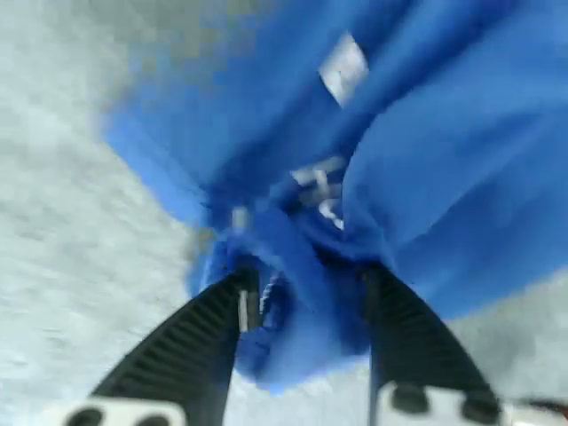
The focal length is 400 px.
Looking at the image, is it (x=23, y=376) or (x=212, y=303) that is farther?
(x=23, y=376)

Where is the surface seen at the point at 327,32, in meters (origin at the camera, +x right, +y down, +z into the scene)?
(0.015, -0.052, 0.119)

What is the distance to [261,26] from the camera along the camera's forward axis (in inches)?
4.71

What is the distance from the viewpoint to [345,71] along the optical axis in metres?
0.12

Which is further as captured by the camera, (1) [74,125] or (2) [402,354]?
(1) [74,125]

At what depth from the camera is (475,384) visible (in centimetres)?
7.9

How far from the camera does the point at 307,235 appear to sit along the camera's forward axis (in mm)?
132

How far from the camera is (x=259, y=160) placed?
13.0cm

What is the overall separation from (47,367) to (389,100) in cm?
20.0

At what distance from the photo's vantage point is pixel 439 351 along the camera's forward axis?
9.0 centimetres

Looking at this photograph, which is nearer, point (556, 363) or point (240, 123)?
point (240, 123)

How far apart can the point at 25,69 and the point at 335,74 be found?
0.09 meters

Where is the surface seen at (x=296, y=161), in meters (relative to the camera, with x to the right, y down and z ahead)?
(0.007, -0.016, 0.131)

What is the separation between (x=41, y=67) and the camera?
0.12 m

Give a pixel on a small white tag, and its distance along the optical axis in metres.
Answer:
(342, 67), 0.123 metres

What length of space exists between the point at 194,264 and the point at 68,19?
0.10 meters

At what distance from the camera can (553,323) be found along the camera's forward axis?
8.34 inches

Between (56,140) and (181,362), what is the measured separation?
0.09m
